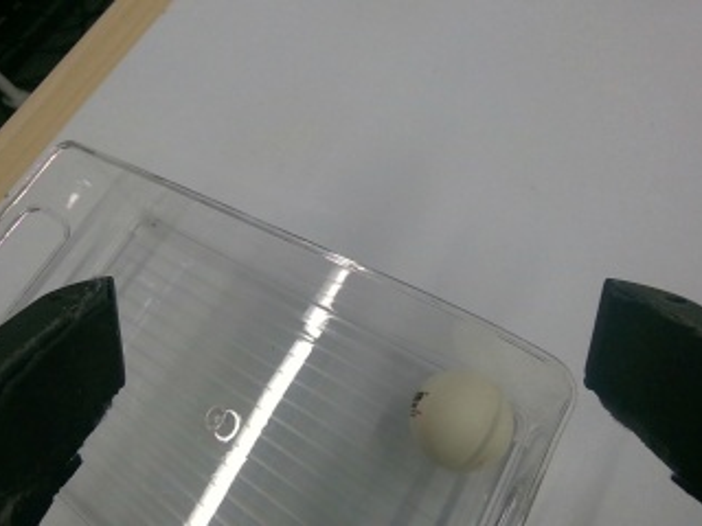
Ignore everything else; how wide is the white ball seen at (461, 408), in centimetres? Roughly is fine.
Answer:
Roughly 4 centimetres.
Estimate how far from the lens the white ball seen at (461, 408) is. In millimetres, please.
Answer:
Roughly 181 millimetres.
